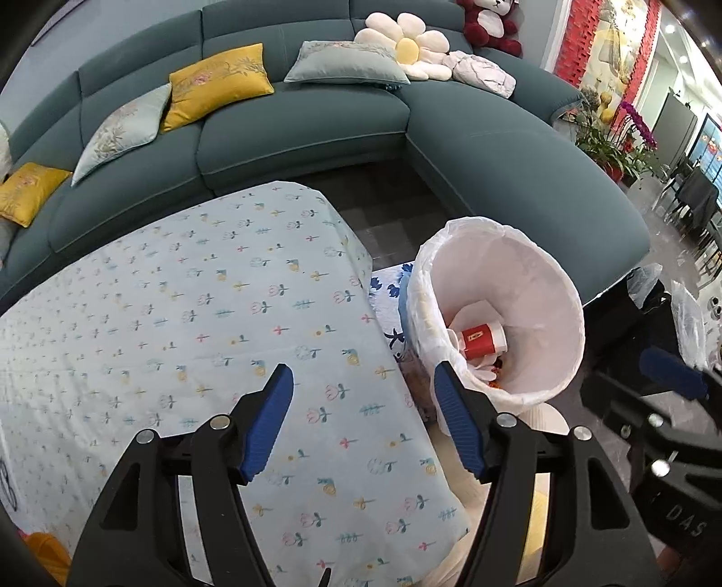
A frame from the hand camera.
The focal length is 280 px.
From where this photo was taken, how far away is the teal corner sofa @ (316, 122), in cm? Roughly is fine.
72 centimetres from the camera.
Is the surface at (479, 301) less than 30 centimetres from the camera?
no
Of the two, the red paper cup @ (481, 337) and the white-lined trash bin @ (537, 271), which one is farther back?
My answer is the red paper cup.
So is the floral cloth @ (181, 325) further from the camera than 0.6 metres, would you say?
no
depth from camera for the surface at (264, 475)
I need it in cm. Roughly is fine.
That's 21 centimetres.
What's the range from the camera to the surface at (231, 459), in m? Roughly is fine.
0.06 metres from the camera.
